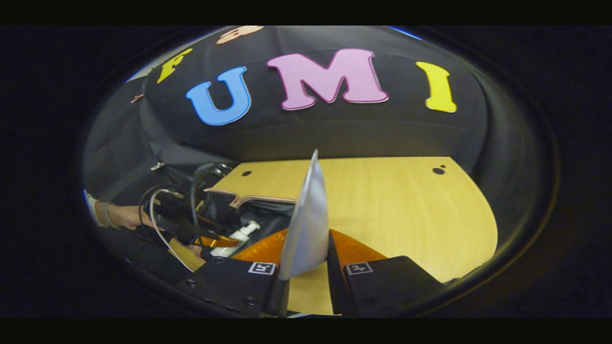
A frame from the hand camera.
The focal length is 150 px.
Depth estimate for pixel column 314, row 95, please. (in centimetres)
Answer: 42.3 centimeters
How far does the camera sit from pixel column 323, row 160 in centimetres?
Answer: 63.7 centimeters
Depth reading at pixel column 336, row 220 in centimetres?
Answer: 38.5 centimeters
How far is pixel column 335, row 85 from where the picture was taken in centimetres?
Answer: 37.6 centimeters
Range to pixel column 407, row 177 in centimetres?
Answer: 44.5 centimeters
